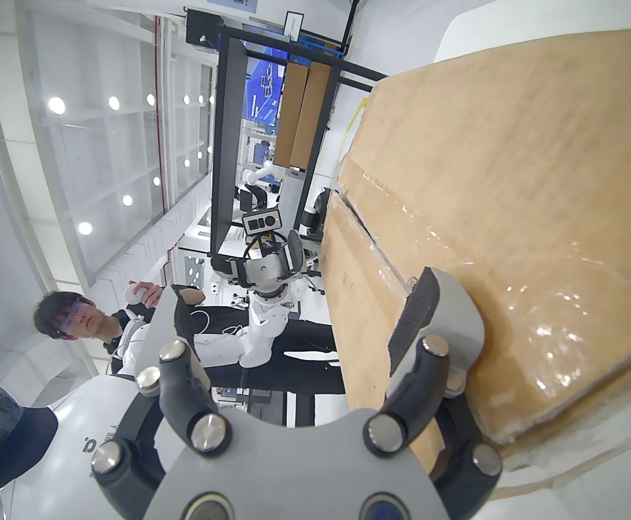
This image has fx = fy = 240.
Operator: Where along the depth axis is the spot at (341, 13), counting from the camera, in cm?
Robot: about 288.9 cm
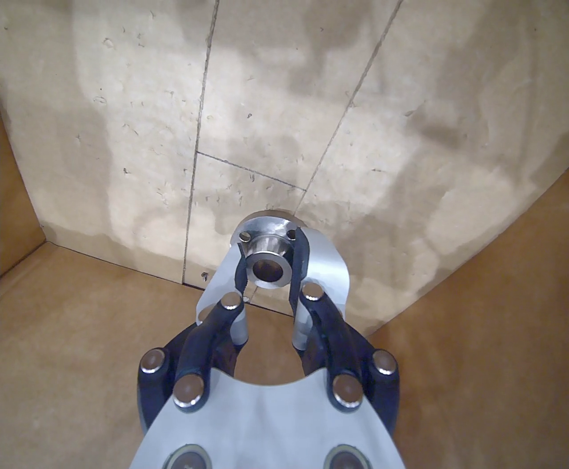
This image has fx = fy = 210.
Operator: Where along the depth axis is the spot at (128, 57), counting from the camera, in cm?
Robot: about 8.9 cm
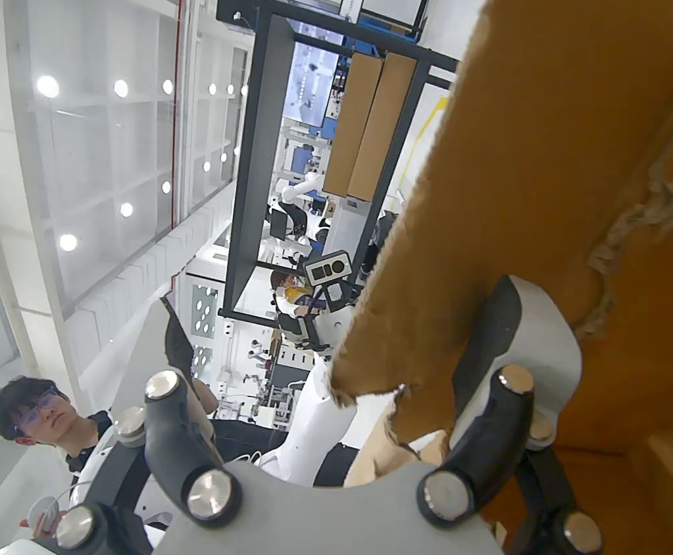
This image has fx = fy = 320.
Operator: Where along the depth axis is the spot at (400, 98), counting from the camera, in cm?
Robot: about 69.0 cm
